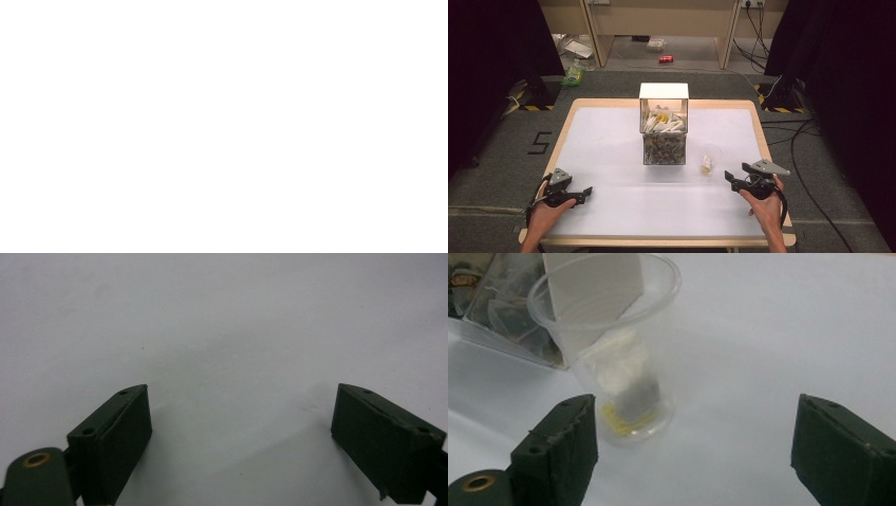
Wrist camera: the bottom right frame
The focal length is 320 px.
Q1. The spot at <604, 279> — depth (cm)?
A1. Roughly 18 centimeters.

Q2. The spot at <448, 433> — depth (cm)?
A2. Its depth is about 21 centimeters.

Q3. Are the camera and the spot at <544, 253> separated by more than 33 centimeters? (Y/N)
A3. N

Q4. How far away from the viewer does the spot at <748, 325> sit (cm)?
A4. I'd estimate 27 centimeters.

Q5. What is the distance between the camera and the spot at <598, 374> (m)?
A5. About 0.16 meters.

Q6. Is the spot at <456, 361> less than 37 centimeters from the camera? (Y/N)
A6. Y

